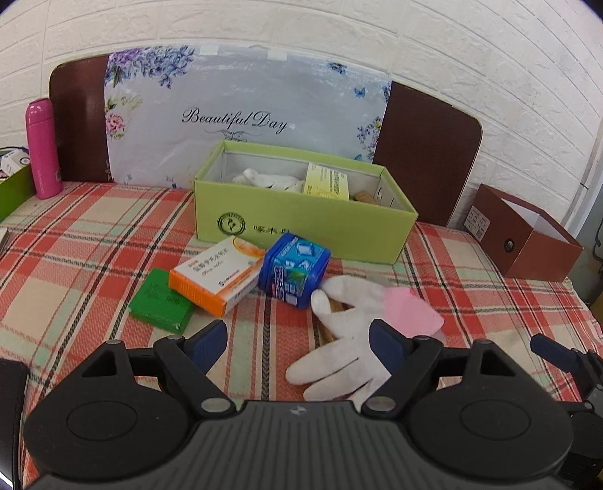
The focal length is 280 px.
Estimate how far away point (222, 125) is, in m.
0.408
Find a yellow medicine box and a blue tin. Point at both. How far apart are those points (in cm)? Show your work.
Yellow medicine box: at (326, 183), depth: about 40.0 cm
Blue tin: at (294, 270), depth: about 26.9 cm
Gap across the image: about 12.8 cm
Depth gap = 40.0 - 26.9 = 13.1 cm
Distance = sqrt(gap across the image^2 + depth gap^2) = sqrt(12.8^2 + 13.1^2) = 18.3 cm
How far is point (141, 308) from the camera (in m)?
0.236
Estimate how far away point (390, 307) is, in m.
0.268
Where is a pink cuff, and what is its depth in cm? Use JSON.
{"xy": [409, 311], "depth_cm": 26.3}
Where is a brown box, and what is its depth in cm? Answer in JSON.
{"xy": [524, 241], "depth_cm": 36.7}
